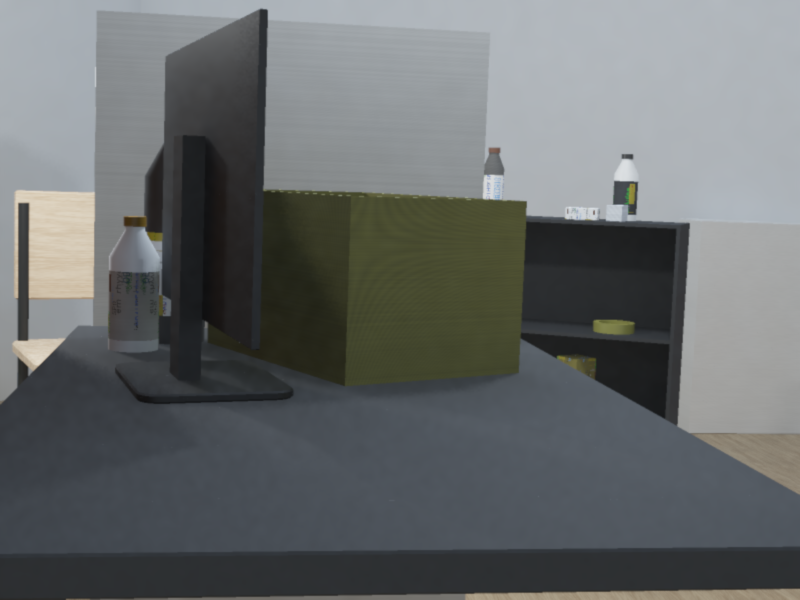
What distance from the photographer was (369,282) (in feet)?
4.511

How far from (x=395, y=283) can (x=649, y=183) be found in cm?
348.7

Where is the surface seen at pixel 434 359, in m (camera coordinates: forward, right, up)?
(1.439, 0.042, -0.072)

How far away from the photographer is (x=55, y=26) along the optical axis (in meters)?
4.783

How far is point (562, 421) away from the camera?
1213mm

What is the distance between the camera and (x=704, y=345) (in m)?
4.446

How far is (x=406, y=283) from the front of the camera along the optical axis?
55.28 inches

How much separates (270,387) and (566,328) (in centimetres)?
177.7

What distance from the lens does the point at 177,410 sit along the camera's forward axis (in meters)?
1.196

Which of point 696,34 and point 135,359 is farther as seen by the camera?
point 696,34

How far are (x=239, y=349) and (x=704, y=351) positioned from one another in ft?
10.369

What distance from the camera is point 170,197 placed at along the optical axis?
1508 millimetres

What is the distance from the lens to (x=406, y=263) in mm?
1401

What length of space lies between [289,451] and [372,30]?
4.182ft

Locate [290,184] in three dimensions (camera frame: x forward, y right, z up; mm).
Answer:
(2155, -200, 210)

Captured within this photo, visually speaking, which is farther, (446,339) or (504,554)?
(446,339)

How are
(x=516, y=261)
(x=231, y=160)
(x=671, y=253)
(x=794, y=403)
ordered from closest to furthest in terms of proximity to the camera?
1. (x=231, y=160)
2. (x=516, y=261)
3. (x=671, y=253)
4. (x=794, y=403)

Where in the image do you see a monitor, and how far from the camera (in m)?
(212,218), 1.267 m
